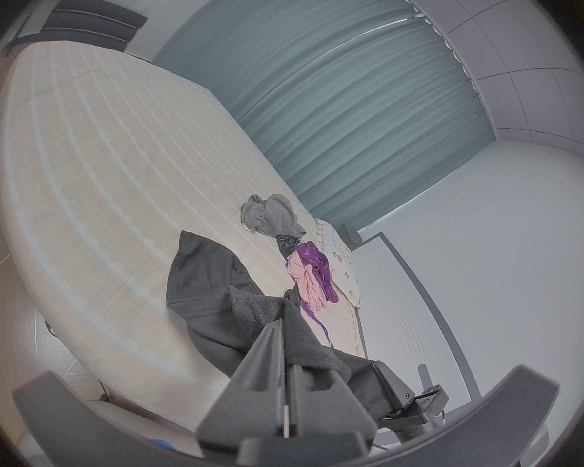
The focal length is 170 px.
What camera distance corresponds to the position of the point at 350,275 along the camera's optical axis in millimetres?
992

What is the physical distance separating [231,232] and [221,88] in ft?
5.894

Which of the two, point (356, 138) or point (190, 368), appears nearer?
point (190, 368)

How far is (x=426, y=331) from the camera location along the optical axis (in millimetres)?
610

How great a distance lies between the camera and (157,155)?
13.64 inches

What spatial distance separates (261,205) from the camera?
55.7cm

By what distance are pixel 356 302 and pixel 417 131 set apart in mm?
1707

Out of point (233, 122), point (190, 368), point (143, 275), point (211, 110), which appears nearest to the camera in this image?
point (190, 368)

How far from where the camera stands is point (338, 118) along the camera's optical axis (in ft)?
4.550

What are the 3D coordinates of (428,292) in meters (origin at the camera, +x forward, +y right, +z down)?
(0.768, 0.767, 0.323)

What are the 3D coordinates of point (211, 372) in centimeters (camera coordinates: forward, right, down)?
(20.8, -12.8, 22.5)

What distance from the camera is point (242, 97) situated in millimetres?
1364

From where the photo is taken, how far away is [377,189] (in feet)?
5.354

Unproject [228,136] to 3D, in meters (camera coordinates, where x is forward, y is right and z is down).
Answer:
(0.860, -0.358, -0.560)

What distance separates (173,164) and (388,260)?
1363mm

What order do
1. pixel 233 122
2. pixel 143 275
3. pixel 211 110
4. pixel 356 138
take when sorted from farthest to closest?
1. pixel 356 138
2. pixel 233 122
3. pixel 211 110
4. pixel 143 275

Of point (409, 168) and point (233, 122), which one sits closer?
point (233, 122)

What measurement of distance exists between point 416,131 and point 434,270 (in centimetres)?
136.9

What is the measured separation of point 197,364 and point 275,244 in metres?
0.476

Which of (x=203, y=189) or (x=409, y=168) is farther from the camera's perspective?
(x=409, y=168)

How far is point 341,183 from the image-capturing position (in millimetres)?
1651

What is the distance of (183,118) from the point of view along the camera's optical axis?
1.758 ft

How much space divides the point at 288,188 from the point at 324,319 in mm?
1020
